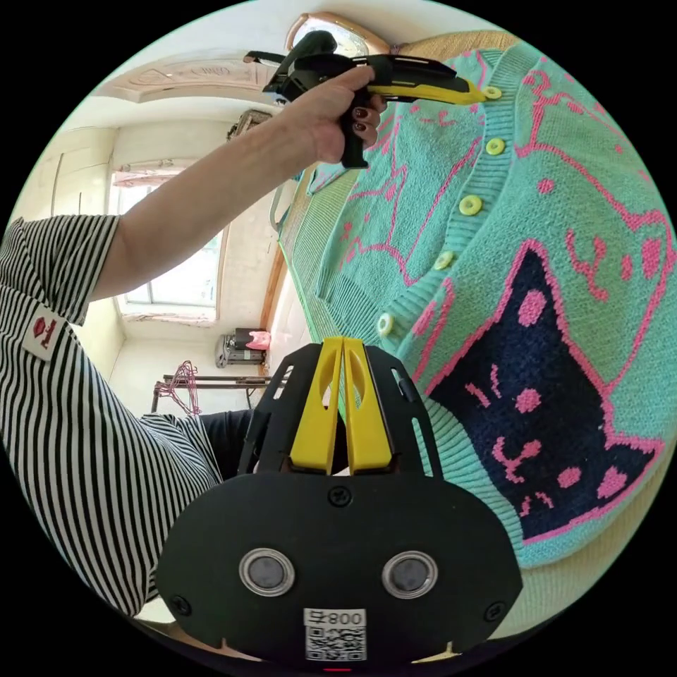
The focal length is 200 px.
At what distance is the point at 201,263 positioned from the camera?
259.6cm

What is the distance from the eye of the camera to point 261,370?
12.198ft

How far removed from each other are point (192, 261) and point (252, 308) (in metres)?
1.36

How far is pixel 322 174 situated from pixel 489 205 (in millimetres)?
527

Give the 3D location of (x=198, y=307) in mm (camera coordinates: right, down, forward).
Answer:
(-2709, -703, 3118)

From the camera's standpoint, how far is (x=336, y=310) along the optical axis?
344 mm

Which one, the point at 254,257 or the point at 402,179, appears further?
the point at 254,257

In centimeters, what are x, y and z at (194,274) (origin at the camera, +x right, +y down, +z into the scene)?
(-250.3, -118.0, 267.7)

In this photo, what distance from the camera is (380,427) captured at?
2.76 inches

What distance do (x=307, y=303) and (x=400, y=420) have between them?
434 mm

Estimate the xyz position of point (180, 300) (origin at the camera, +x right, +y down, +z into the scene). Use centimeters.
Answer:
(-297.8, -81.8, 288.3)

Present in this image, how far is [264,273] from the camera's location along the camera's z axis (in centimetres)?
299.8

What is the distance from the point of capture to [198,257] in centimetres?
251.0

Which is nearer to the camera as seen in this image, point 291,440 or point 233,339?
point 291,440

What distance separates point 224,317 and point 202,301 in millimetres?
536

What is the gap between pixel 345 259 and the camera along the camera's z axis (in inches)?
12.97

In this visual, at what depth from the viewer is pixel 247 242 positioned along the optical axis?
8.363ft

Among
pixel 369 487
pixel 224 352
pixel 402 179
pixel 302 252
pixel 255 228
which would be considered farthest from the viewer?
pixel 224 352

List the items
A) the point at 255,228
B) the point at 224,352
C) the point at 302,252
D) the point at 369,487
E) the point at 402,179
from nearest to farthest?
the point at 369,487 < the point at 402,179 < the point at 302,252 < the point at 255,228 < the point at 224,352

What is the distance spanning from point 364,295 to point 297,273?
0.37 meters

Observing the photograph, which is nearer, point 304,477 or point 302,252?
point 304,477

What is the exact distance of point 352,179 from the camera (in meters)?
0.34

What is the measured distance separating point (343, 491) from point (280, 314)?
3.05 m
